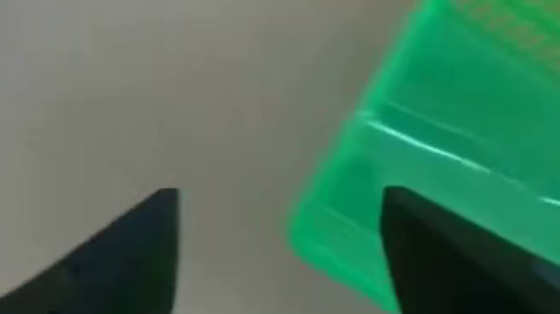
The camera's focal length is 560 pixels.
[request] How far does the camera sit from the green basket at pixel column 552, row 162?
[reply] approx. 8.5 in
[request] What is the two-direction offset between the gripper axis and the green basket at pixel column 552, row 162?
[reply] right: 4.3 in; down: 1.3 in
